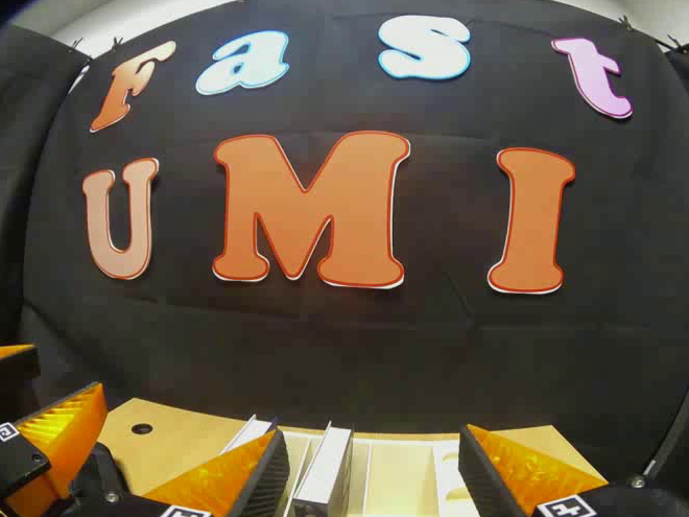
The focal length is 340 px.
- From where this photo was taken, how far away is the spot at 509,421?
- 57.2 centimeters
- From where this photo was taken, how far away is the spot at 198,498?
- 7.3 centimeters
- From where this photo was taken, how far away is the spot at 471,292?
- 54.0 centimeters
